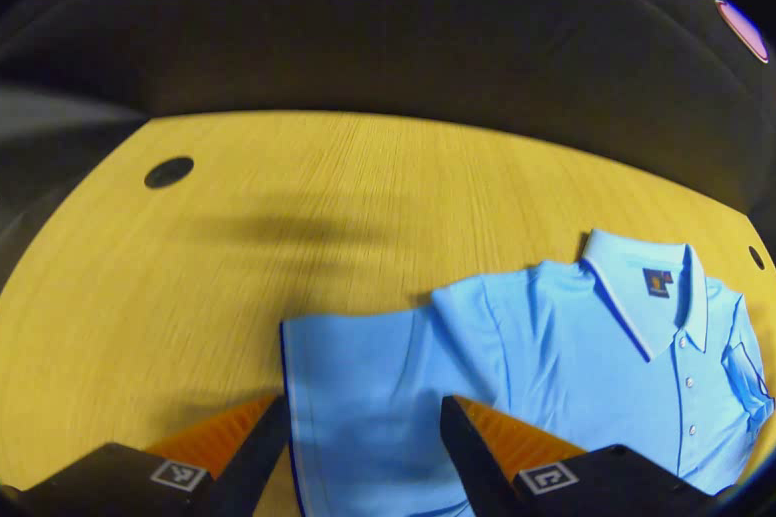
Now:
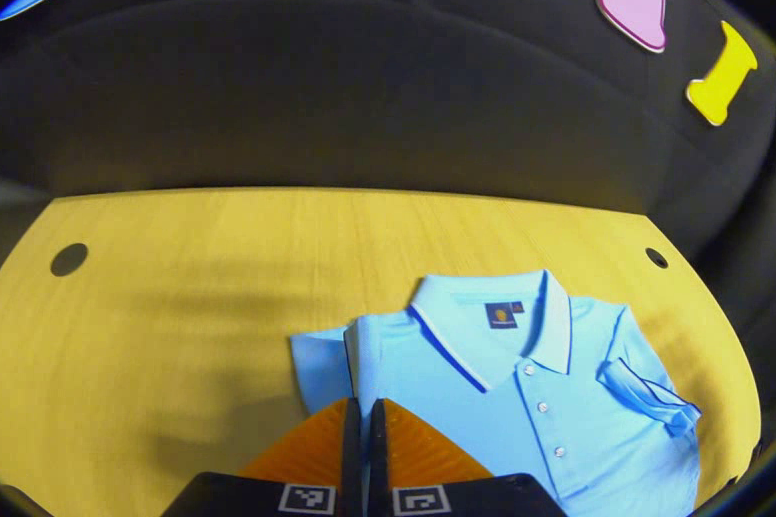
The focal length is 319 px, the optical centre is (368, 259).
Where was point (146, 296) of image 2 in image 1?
[263, 219]
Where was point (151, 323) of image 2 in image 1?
[270, 251]
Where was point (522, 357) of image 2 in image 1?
[678, 328]
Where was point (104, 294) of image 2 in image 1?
[201, 216]
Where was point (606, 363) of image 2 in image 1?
[729, 347]
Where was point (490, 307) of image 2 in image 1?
[647, 273]
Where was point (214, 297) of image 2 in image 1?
[359, 225]
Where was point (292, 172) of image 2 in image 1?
[441, 104]
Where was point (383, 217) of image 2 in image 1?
[536, 165]
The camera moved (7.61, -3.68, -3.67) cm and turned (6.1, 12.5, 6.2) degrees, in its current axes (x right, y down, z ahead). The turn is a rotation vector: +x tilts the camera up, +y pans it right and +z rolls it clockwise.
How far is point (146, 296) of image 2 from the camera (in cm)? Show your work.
Same point in image 1: (263, 219)
Lens distortion: too large to triangulate
Depth ≈ 23.3 cm
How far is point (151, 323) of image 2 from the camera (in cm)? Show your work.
Same point in image 1: (270, 251)
Lens distortion: too large to triangulate
Depth ≈ 21.4 cm
